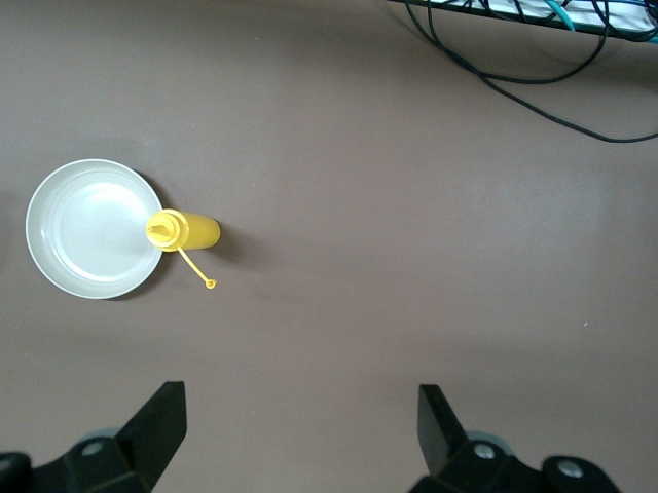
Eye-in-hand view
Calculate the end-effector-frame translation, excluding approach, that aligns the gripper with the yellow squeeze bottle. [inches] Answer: 6.3 to the left, then 1.9 up
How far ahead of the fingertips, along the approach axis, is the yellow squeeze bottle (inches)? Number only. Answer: 10.7
